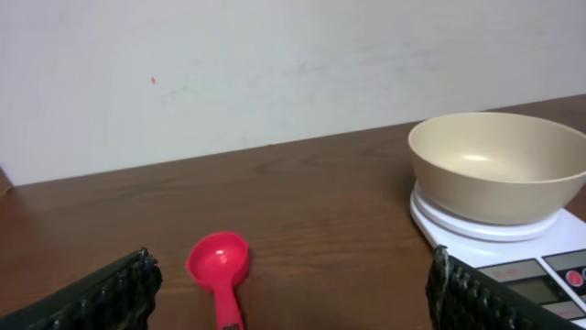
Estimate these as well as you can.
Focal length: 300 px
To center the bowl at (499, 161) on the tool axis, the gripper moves 256 millimetres right and 87 millimetres down.
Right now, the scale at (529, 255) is 288 millimetres from the gripper tips.
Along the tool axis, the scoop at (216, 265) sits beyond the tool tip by 180 millimetres.
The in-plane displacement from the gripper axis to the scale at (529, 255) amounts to 219 millimetres right and 124 millimetres down.
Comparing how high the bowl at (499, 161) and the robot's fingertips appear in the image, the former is higher.
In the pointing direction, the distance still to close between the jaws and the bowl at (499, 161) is 265 millimetres.
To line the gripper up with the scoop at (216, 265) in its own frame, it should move 89 millimetres left and 176 millimetres down.
